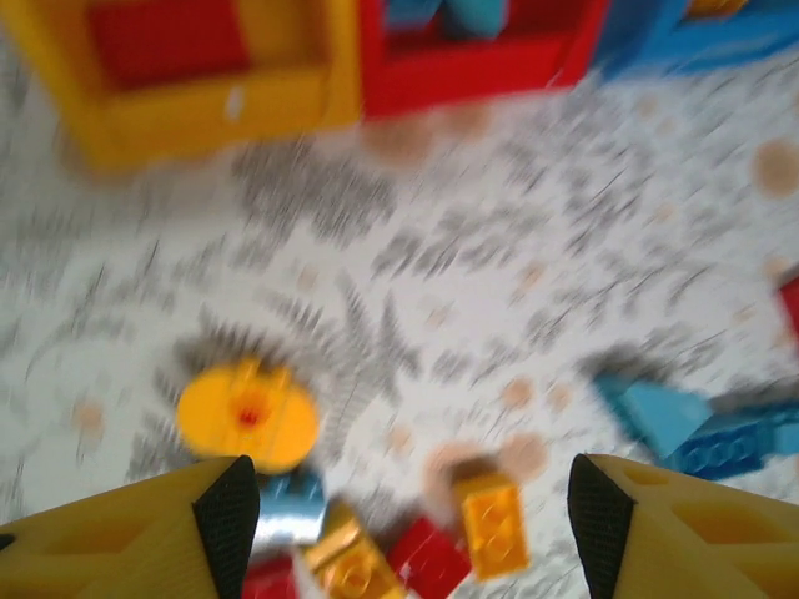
- Would the fingertips stop short of the blue lego near (292,511) with the gripper advancing 0.06 metres? Return a boolean.
= true
- If the blue lego near (292,511) stays put, must the gripper move to the right to align with it? Return a boolean.
= false
- Quick one: is the gripper right or left of the yellow lego near (490,496) in the frame?
= left
